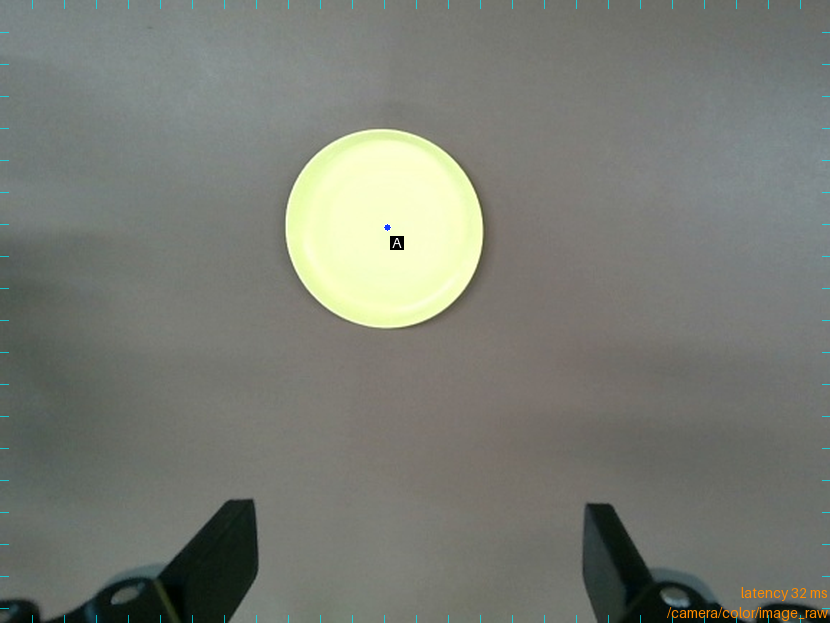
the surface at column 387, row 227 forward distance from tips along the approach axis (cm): 39
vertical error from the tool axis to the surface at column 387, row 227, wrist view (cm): 10 up
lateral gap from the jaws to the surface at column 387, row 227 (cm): 6 left
